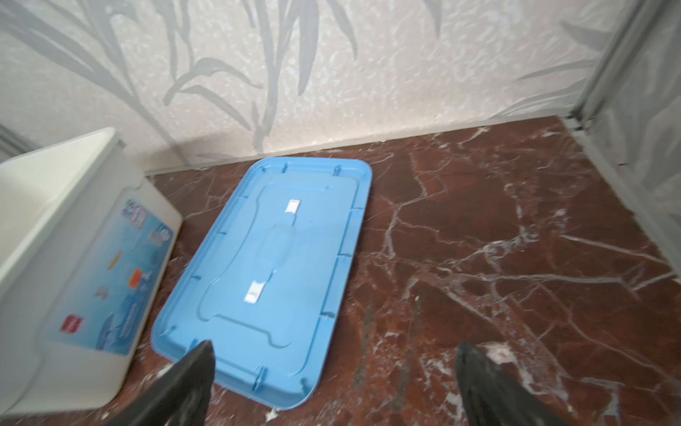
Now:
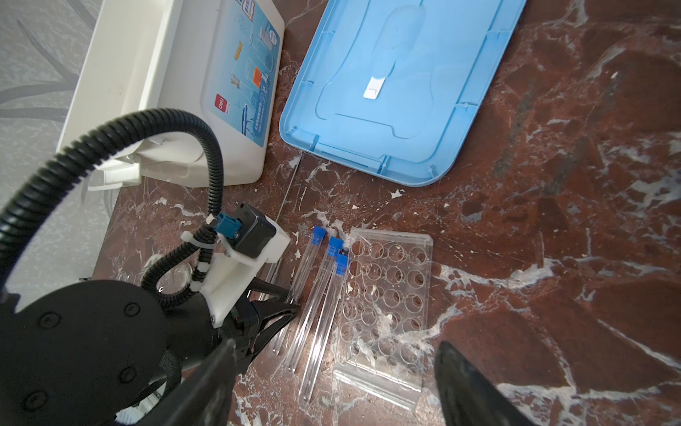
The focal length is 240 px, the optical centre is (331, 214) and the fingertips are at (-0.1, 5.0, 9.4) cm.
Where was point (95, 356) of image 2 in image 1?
out of view
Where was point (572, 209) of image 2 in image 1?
[415, 425]
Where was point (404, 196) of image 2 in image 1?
[279, 417]
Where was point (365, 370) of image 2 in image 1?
out of view
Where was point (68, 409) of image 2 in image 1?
out of view
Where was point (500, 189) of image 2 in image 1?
[361, 405]
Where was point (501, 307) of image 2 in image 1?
out of view
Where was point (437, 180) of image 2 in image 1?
[309, 397]
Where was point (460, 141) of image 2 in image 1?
[324, 352]
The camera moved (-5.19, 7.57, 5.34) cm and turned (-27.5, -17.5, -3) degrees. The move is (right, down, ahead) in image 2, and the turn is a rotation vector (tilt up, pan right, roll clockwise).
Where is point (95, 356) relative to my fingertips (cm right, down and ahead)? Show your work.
In image 1: out of view, so can't triangulate
Estimated depth ≈ 10.8 cm
Right of the camera ≈ -10.6 cm
Down from the camera ≈ 6.0 cm
Offset = (right, down, depth) − fingertips = (-10.6, 6.0, 10.8) − (-0.1, 5.0, 9.4) = (-10.5, 1.0, 1.4) cm
Would closing now pinch that exact spot? no
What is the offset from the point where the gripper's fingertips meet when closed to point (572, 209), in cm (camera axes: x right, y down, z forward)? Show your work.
In image 1: (415, 425)
Lens distortion: small
Corrected for the turn = (415, 425) rotated by (27.5, 17.5, 3) degrees = (467, 292)
Disparity in x = 467 − 572 = -105 px
Pixels from centre = 467 − 331 = 136 px
Depth = (focal length × move right − pixels from centre × move ahead) ÷ disparity = (240 × (-5.19) − 136 × 5.34) ÷ (-105) = (-1245.6 − 726.24) ÷ (-105) = -1971.84 ÷ (-105) = 18.8 cm
Right of the camera = (x − centre x) × depth ÷ focal length = (572 − 331) × 18.8 ÷ 240 = 18.9 cm
Down from the camera = (y − centre y) × depth ÷ focal length = (209 − 214) × 18.8 ÷ 240 = -0.4 cm
Offset = (right, down, depth) − fingertips = (18.9, -0.4, 18.8) − (-0.1, 5.0, 9.4) = (19.0, -5.4, 9.4) cm
Would closing now pinch that exact spot? no
